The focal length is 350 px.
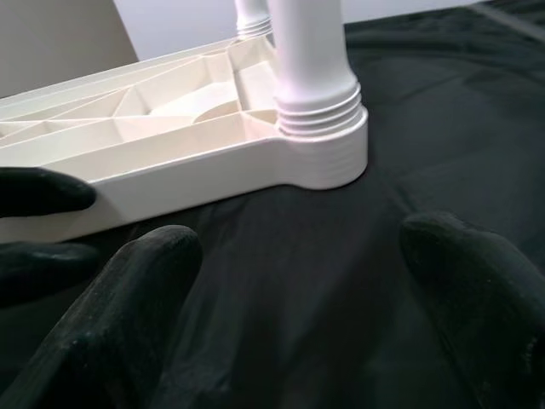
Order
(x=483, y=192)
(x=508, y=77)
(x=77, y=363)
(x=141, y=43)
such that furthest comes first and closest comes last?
(x=141, y=43), (x=508, y=77), (x=483, y=192), (x=77, y=363)

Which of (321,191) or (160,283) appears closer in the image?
(160,283)

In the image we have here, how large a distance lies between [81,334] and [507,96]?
29.3cm

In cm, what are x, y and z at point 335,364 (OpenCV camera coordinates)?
(2.2, 5.8, 12.3)

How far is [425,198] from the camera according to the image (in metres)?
0.18

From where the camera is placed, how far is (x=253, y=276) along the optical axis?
0.535 ft

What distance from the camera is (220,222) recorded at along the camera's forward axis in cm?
19.7

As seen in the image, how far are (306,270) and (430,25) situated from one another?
16.90 inches

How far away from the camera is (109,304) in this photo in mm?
61

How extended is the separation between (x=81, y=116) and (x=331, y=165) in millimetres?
252

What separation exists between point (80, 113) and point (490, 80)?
35.4 centimetres

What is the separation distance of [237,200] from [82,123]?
0.558 feet

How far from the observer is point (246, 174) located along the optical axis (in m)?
0.20

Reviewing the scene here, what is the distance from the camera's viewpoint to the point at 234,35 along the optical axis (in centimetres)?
50.0

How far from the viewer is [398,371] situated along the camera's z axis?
0.11m

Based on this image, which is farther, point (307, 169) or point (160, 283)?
point (307, 169)

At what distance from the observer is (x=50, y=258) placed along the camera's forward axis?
0.14m

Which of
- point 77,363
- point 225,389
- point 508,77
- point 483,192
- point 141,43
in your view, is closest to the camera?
point 77,363

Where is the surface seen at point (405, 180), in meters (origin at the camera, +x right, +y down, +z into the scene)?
(0.075, -0.012, 0.196)

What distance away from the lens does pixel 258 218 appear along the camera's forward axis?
0.636 ft

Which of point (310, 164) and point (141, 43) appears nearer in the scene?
point (310, 164)

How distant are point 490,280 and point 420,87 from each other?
26.0cm

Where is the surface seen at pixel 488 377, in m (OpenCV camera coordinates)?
(0.043, 0.035, 0.068)
